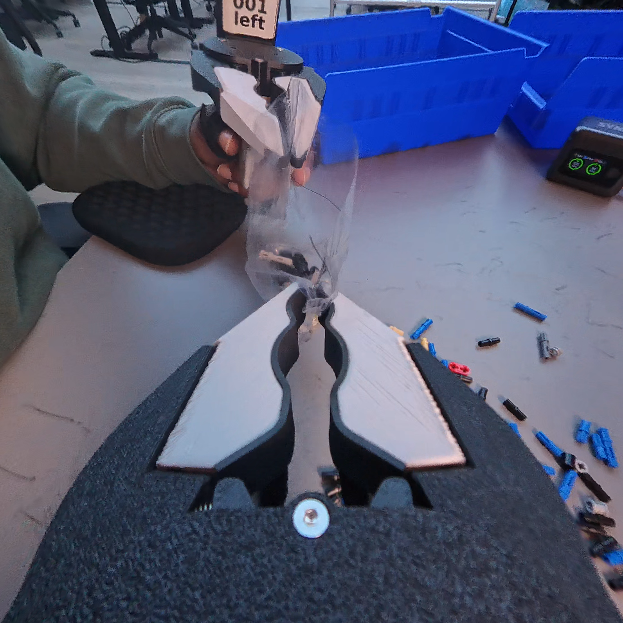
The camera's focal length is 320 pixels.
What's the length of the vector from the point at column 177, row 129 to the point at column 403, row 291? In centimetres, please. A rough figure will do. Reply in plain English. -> The distance of the point at column 177, row 129 from the point at column 403, row 291 is about 26 cm.
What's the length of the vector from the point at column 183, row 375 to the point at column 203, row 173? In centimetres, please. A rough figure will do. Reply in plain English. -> The distance of the point at column 183, row 375 from the point at column 203, row 173 is about 29 cm.
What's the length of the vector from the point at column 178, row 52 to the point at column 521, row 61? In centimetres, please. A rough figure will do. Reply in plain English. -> The distance of the point at column 178, row 52 from the point at column 521, row 61 is about 355 cm.
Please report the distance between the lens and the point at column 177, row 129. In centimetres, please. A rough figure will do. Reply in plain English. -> The distance from the camera to the point at column 177, row 129 is 30 cm.
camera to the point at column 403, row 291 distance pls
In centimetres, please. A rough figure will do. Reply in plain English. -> The camera sees the point at column 403, row 291 at a depth of 28 cm.
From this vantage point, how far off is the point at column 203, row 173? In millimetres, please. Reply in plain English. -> The estimated depth of the point at column 203, row 173 from the camera is 318 mm.
